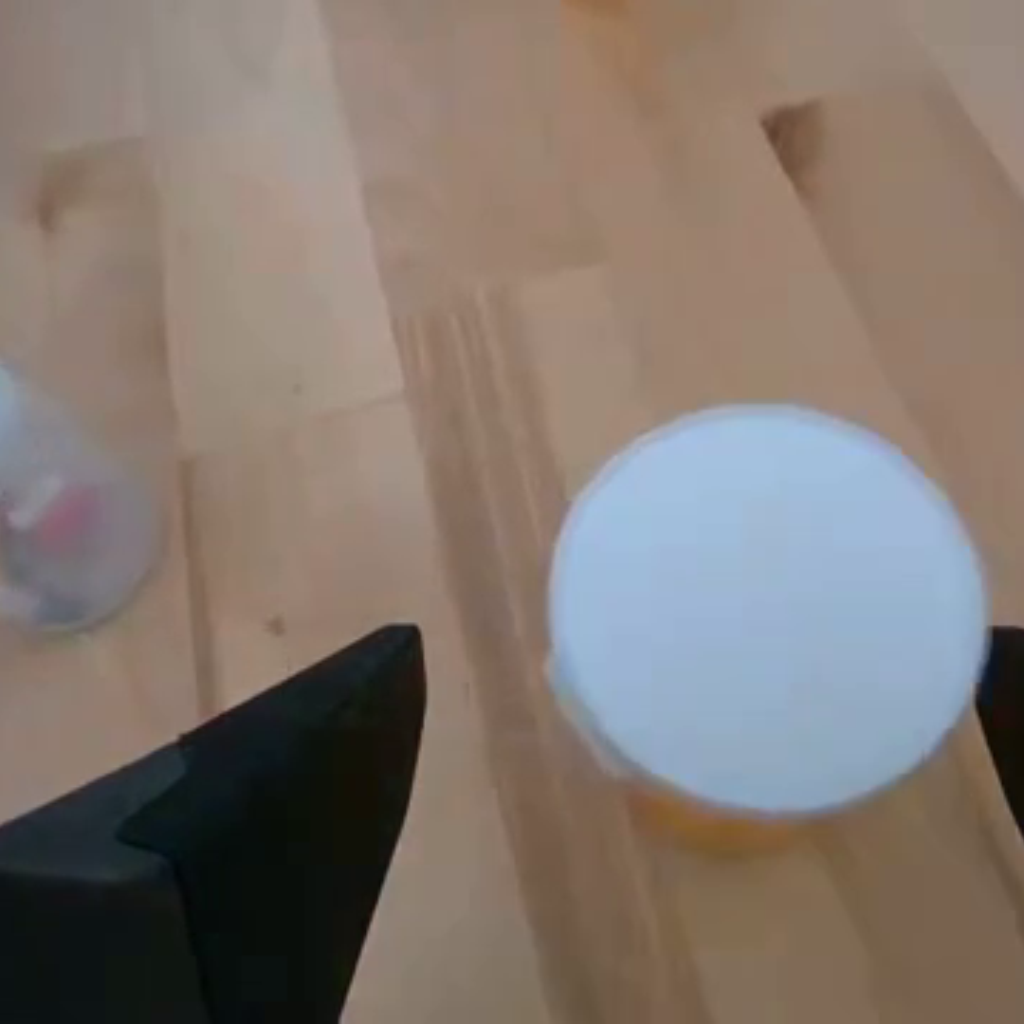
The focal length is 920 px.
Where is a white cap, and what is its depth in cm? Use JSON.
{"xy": [766, 581], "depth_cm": 9.3}
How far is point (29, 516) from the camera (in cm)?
14.0
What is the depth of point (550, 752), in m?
0.151
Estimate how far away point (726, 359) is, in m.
0.185
